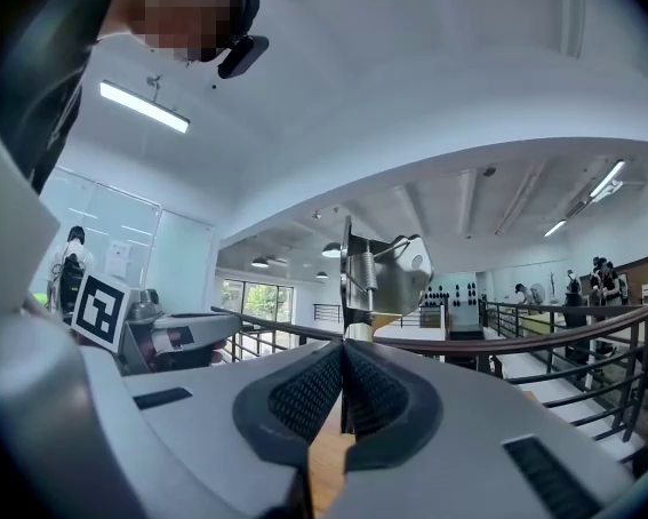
camera to the spot at (493,178) distance pls
In feet, please.
around 8.0 feet
does the camera sit more than 2 feet from the spot at (388,142)
yes
Am I right that the spot at (428,317) is closer to the camera than the spot at (316,121), or not?
no
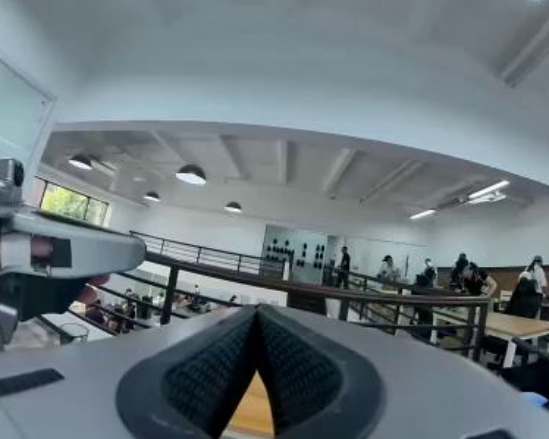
camera to the spot at (75,171) distance pls
In feet, please.
around 15.4 feet
does the camera sit more than 30 feet from the spot at (245,289)
no
Am I right that the spot at (103,50) is closer to the camera than the spot at (398,107), or not?
no
